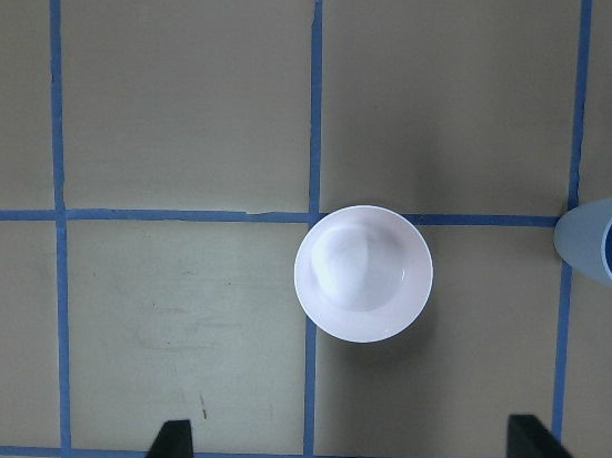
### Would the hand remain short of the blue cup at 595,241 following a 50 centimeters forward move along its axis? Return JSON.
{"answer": false}

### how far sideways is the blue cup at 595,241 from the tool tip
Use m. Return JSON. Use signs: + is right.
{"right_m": 0.208}

